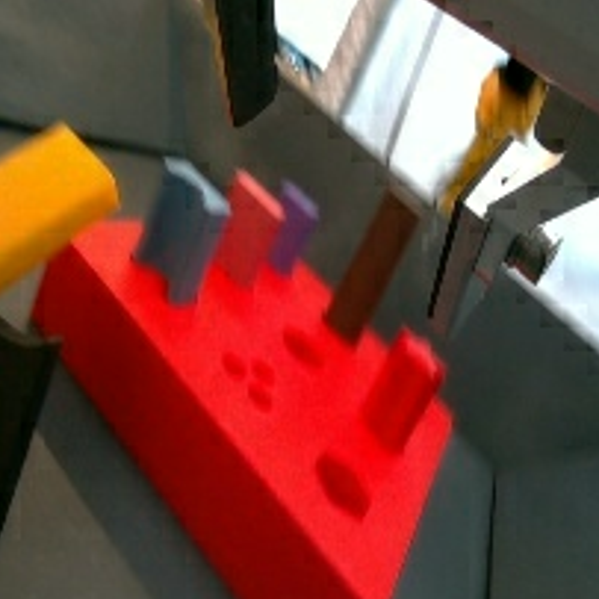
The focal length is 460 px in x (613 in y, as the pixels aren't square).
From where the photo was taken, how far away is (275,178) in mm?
595

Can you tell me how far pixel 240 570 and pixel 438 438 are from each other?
19.0 centimetres

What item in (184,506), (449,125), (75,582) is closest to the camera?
(75,582)

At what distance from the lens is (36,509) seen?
0.675 feet

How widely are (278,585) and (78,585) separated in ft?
0.28

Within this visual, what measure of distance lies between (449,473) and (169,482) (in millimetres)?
299

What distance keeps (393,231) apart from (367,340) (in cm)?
9.2

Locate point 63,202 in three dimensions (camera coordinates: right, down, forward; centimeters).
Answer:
(-9.5, -3.0, 18.8)

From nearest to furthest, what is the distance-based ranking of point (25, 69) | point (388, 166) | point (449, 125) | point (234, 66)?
point (234, 66) → point (25, 69) → point (388, 166) → point (449, 125)

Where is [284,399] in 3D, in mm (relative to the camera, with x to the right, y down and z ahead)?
(-8, 44, 271)

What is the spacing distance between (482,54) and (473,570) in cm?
48.3

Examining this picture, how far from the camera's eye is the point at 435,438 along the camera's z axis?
354mm

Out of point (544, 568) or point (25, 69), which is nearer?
point (544, 568)

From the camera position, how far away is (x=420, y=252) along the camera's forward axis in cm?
53.9

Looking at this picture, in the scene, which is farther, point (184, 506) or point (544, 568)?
point (544, 568)

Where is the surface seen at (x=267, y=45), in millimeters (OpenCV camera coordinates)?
(-11, -65, 156)

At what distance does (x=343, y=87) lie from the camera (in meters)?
0.61

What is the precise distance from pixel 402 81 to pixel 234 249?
15.90 inches

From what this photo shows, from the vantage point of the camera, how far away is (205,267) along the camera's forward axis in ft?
0.92

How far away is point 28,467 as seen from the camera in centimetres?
21.7

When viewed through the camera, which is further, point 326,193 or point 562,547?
point 326,193

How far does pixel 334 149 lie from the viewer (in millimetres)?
574

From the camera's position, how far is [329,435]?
0.894ft
